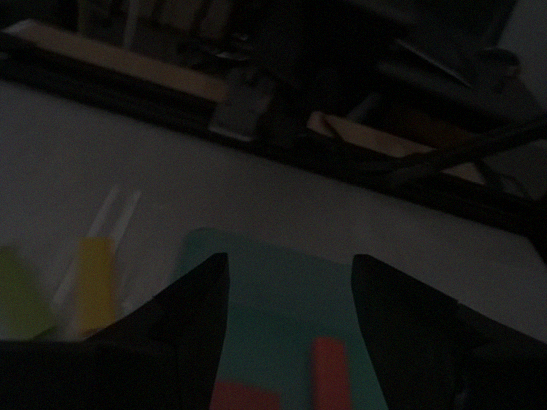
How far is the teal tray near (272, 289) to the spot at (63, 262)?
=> About 6.2 in apart.
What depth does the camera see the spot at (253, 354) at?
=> Its depth is about 10.2 in.
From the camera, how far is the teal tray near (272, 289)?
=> It's 10.9 in away.
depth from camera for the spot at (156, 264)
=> Approximately 11.4 in.
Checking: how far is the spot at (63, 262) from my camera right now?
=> Estimated at 10.3 in.
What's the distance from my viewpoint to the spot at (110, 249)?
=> Estimated at 10.6 in.
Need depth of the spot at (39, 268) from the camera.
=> I'd estimate 9.9 in.
